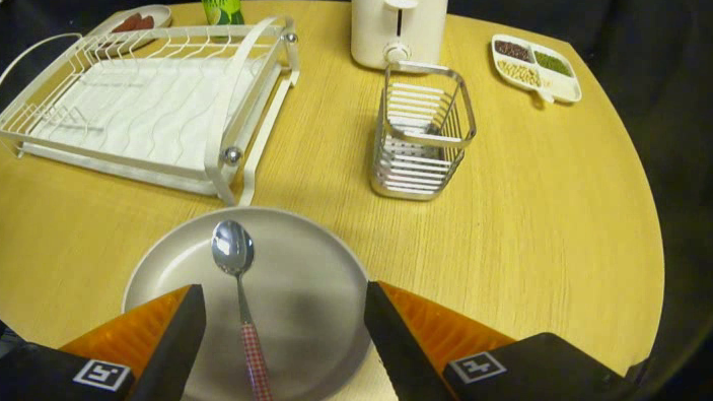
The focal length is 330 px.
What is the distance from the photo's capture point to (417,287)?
27.6cm

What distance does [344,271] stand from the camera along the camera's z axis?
0.859 feet

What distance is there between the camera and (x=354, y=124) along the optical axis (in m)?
0.377

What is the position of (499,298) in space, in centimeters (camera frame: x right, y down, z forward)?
(13.4, 10.4, 27.2)

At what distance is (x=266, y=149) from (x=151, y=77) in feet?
0.845

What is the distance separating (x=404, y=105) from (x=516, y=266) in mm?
221

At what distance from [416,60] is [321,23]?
0.226 meters

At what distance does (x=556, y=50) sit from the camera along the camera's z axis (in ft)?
1.724

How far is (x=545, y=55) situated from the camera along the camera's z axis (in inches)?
18.74

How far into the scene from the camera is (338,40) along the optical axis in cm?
47.9

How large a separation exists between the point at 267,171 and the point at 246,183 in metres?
0.030

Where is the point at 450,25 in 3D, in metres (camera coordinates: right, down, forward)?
(0.200, -0.367, 0.536)

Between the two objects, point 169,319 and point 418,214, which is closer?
point 169,319

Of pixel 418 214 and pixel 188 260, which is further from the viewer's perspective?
pixel 418 214

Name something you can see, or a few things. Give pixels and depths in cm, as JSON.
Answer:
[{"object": "plate", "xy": [328, 290], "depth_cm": 25.9}, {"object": "spoon", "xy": [242, 311], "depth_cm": 24.4}]

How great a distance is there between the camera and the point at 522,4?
1.985ft

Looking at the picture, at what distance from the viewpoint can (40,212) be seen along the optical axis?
27.2cm

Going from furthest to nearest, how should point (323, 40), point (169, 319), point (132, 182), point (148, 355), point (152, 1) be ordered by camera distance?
1. point (152, 1)
2. point (323, 40)
3. point (132, 182)
4. point (169, 319)
5. point (148, 355)
